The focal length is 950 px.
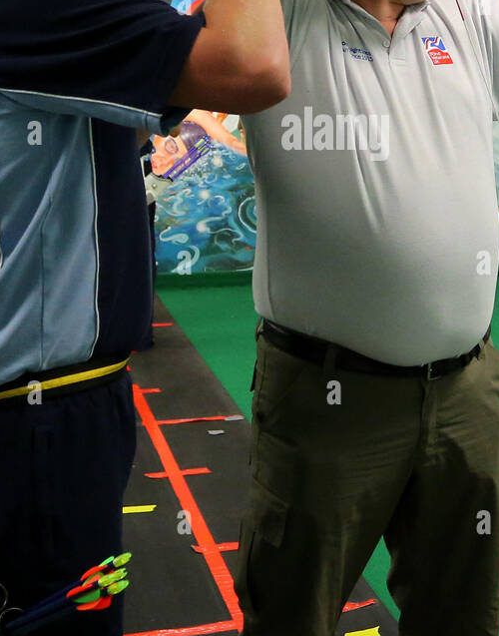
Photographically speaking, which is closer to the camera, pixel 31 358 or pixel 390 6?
pixel 31 358

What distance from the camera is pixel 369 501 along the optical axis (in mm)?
1334

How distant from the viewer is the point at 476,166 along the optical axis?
133cm

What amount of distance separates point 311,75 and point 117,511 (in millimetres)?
600

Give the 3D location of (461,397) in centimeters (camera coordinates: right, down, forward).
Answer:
(30, 11, 135)

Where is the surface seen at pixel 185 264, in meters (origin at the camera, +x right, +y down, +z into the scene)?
(-0.46, -0.39, 6.88)

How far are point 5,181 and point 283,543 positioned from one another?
24.6 inches

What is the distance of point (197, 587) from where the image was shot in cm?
255

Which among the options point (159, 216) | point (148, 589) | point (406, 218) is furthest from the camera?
point (159, 216)

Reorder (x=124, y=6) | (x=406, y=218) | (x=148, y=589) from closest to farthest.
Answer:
(x=124, y=6) < (x=406, y=218) < (x=148, y=589)

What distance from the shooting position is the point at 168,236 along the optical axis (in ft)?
22.4

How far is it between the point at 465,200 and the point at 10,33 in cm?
66

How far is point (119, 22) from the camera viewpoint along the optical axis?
925 millimetres

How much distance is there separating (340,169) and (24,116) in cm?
43

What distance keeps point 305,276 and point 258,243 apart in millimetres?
125

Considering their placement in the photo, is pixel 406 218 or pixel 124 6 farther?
pixel 406 218

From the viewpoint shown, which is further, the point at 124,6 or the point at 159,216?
the point at 159,216

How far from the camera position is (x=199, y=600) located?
2.49m

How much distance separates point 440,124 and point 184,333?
4158 mm

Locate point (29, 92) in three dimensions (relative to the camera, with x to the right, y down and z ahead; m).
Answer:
(-0.22, -0.23, 0.97)

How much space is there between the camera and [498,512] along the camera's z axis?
1385 mm

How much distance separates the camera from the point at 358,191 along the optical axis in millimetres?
1240

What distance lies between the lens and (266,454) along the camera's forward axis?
1.37m
